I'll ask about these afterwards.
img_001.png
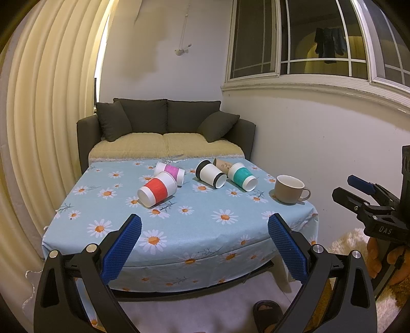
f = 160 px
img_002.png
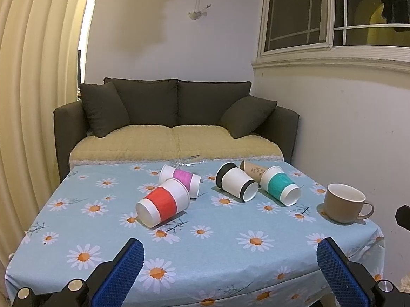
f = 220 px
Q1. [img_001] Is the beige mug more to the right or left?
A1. right

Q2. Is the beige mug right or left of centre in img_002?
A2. right

